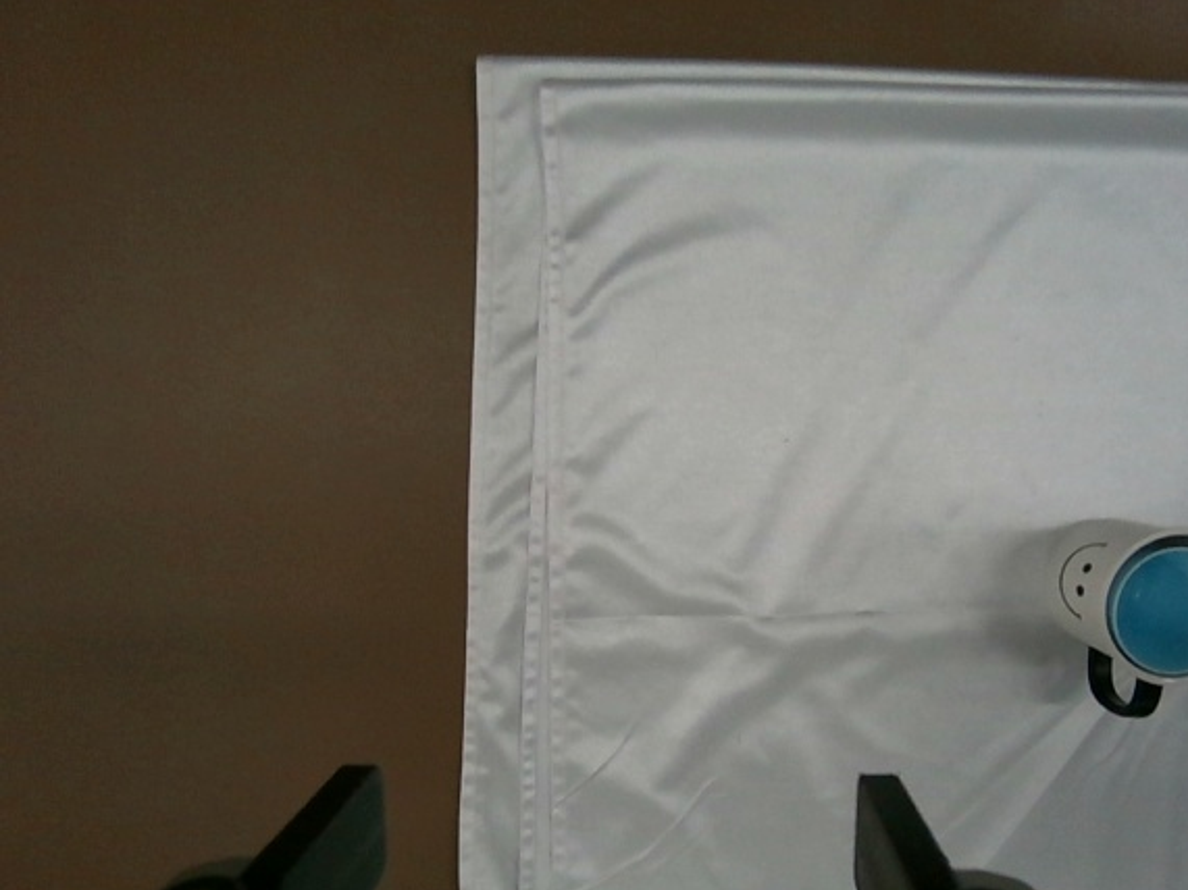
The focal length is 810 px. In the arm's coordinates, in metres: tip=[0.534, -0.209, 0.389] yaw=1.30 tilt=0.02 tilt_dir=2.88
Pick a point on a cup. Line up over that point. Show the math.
Cup: at (1153, 599)
Spot straight below the gripper: (658, 556)
Gap right in the image: about 0.294 m
Gap up in the image: about -0.019 m
Image right, in the arm's axes = (cos(yaw), sin(yaw)) = (cos(1.30), sin(1.30)) = (0.267, 0.964)
Image up, in the arm's axes = (-sin(yaw), cos(yaw)) = (-0.964, 0.267)
Move = gap right * image right + gap up * image up = 0.294 * (0.267, 0.964) + (-0.019) * (-0.964, 0.267) = (0.097, 0.278) m
New position = tip + move = (0.534, -0.209) + (0.097, 0.278) = (0.631, 0.069) m
Distance to move = sqrt(0.097^2 + 0.278^2) = 0.294 m
Lined up to begin with (within 0.02 m)? 0.294 >= 0.02, so no
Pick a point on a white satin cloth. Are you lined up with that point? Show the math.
White satin cloth: at (829, 335)
Spot straight below the gripper: (658, 556)
Gap right in the image: about 0.118 m
Gap up in the image: about 0.149 m
Image right, in the arm's axes = (cos(yaw), sin(yaw)) = (cos(1.30), sin(1.30)) = (0.267, 0.964)
Image up, in the arm's axes = (-sin(yaw), cos(yaw)) = (-0.964, 0.267)
Move = gap right * image right + gap up * image up = 0.118 * (0.267, 0.964) + 0.149 * (-0.964, 0.267) = (-0.112, 0.154) m
New position = tip + move = (0.534, -0.209) + (-0.112, 0.154) = (0.422, -0.055) m
Distance to move = sqrt((-0.112)^2 + 0.154^2) = 0.190 m
Lined up (within 0.02 m)? 0.190 >= 0.02, so no
